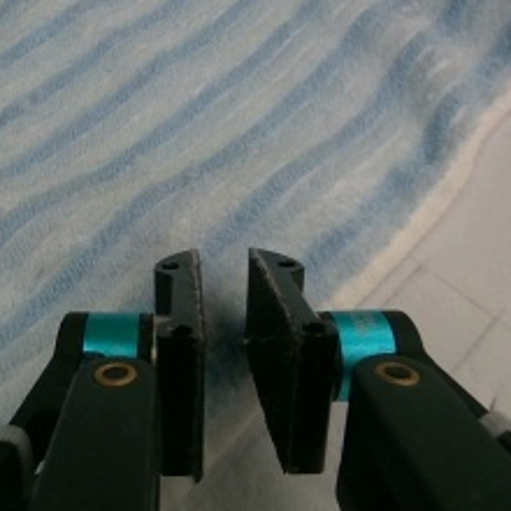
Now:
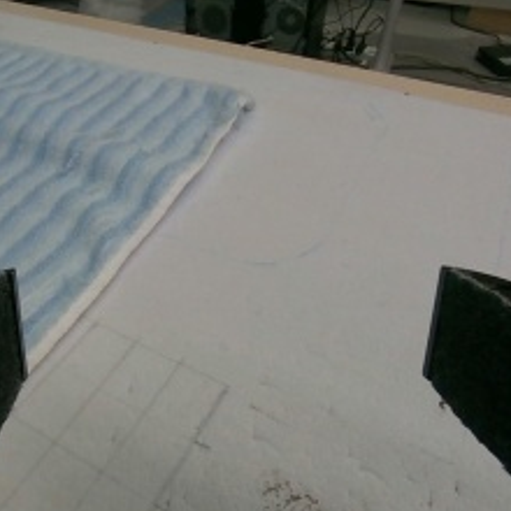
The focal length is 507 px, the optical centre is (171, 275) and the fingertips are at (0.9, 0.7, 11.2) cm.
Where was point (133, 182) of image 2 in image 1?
[483, 4]
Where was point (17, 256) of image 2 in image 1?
[303, 109]
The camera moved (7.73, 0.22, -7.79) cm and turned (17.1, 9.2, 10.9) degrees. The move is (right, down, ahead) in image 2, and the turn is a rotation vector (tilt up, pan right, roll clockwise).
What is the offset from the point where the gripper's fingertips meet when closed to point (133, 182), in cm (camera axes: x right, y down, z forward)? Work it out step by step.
Match in image 1: (483, 4)
Lens distortion: small
Without the rotation = (483, 4) rotated by (-17.1, -9.2, -10.9) degrees = (321, 151)
Disparity in x = 321 − 133 = 188 px
Pixels from centre = 321 − 171 = 150 px
Depth = (focal length × move right − pixels from centre × move ahead) ÷ disparity = (507 × 7.73 − 150 × (-7.79)) ÷ 188 = (3919.11 − (-1168.5)) ÷ 188 = 5087.61 ÷ 188 = 27.1 cm
Right of the camera = (x − centre x) × depth ÷ focal length = (133 − 171) × 27.1 ÷ 507 = -2.0 cm
Down from the camera = (y − centre y) × depth ÷ focal length = (182 − 275) × 27.1 ÷ 507 = -5.0 cm
Offset = (right, down, depth) − fingertips = (-2.0, -5.0, 27.1) − (0.9, 0.7, 11.2) = (-2.9, -5.7, 15.9) cm
Between the fingers? no
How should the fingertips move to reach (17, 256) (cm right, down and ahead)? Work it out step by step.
Match in image 1: (303, 109)
Lens distortion: small
Without the rotation = (303, 109) rotated by (-17.1, -9.2, -10.9) degrees = (197, 255)
Disparity in x = 197 − 17 = 180 px
Pixels from centre = 197 − 171 = 26 px
Depth = (focal length × move right − pixels from centre × move ahead) ÷ disparity = (507 × 7.73 − 26 × (-7.79)) ÷ 180 = (3919.11 − (-202.54)) ÷ 180 = 4121.65 ÷ 180 = 22.9 cm
Right of the camera = (x − centre x) × depth ÷ focal length = (17 − 171) × 22.9 ÷ 507 = -7.0 cm
Down from the camera = (y − centre y) × depth ÷ focal length = (256 − 275) × 22.9 ÷ 507 = -0.9 cm
Offset = (right, down, depth) − fingertips = (-7.0, -0.9, 22.9) − (0.9, 0.7, 11.2) = (-7.9, -1.6, 11.7) cm
Between the fingers? no
